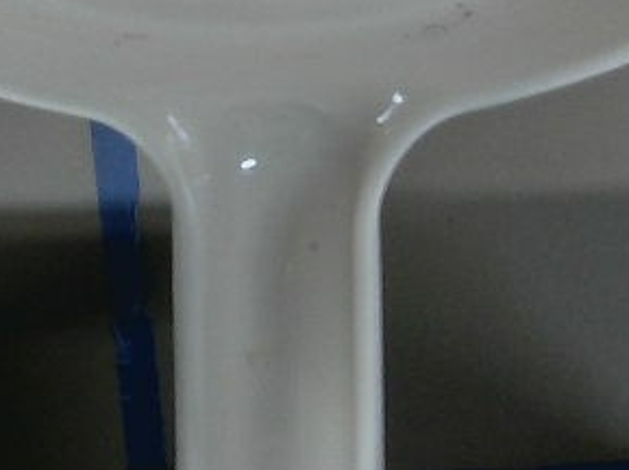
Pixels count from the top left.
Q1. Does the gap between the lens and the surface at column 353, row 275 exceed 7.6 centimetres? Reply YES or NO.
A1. YES

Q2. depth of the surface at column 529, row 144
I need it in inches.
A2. about 9 inches

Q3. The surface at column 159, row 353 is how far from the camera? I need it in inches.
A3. about 10 inches

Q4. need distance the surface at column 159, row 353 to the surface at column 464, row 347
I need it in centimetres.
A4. about 7 centimetres

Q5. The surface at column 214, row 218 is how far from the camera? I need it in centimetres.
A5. about 15 centimetres

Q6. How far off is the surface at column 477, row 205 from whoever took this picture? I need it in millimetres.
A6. about 236 millimetres

